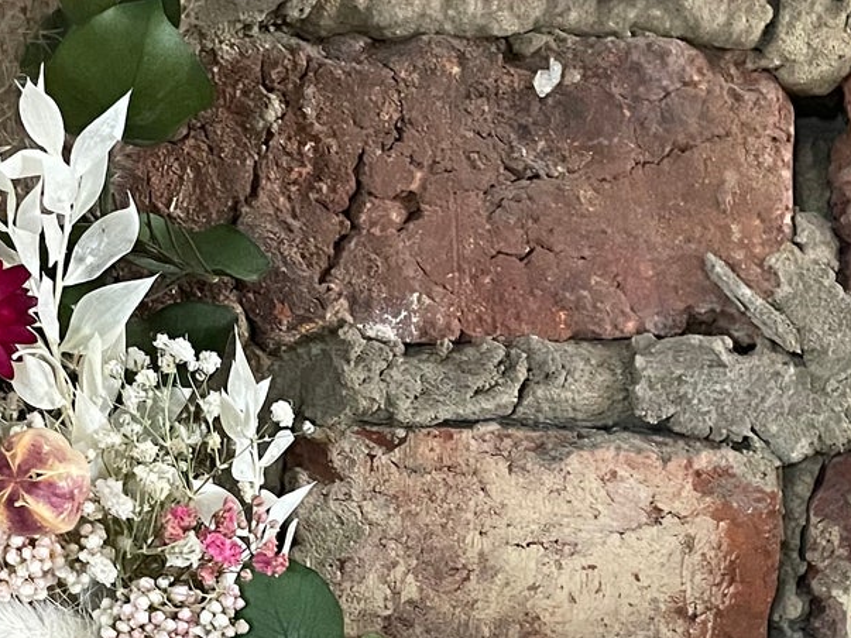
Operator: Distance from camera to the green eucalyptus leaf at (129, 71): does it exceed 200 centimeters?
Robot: No
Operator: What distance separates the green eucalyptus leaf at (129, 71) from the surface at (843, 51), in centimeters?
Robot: In the real scene, the green eucalyptus leaf at (129, 71) and the surface at (843, 51) are separated by 24.7 centimeters, point to point.
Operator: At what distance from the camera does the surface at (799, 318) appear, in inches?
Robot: The surface at (799, 318) has a depth from the camera of 30.1 inches.
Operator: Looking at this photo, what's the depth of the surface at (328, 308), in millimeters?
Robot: The surface at (328, 308) lies at roughly 756 millimeters from the camera.
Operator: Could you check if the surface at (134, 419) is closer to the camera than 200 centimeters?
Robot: Yes
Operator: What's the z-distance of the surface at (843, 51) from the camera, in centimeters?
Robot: Looking through the camera, the surface at (843, 51) is about 76.6 centimeters away.
